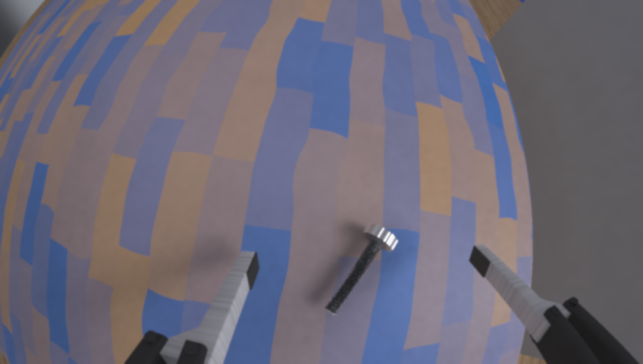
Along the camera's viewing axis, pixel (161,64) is 14.6 centimeters out.
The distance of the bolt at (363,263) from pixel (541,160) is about 58.5 centimeters.
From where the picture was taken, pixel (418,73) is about 17.9 centimeters away.
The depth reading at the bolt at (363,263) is 11.9 centimeters.
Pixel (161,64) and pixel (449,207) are 23.9 centimeters apart.
